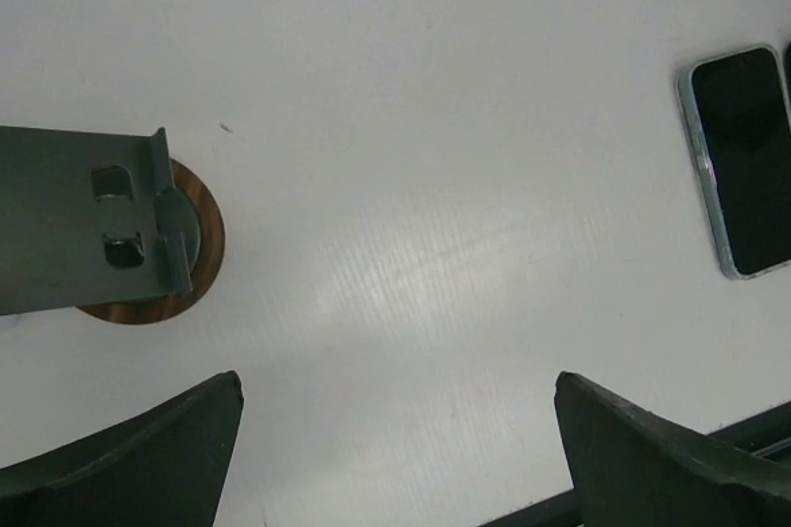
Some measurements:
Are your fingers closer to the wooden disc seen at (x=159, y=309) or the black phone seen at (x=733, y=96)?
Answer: wooden disc
